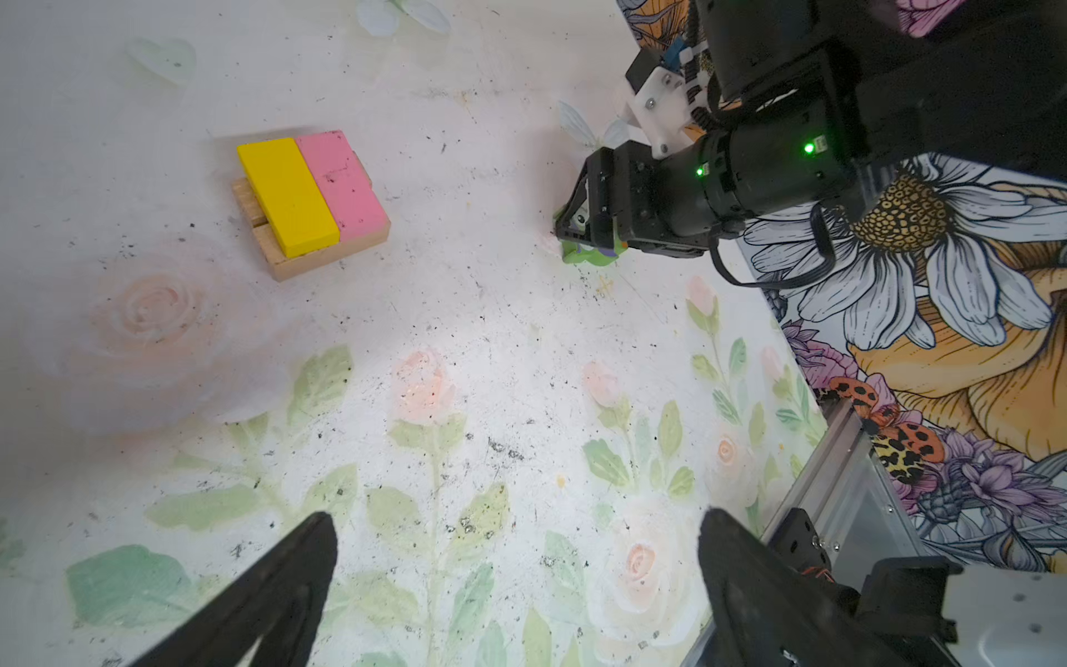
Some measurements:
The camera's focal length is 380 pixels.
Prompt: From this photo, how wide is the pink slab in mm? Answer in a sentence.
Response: Edge to edge, the pink slab spans 29 millimeters.

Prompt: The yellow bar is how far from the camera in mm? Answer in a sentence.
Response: The yellow bar is at a depth of 213 millimeters.

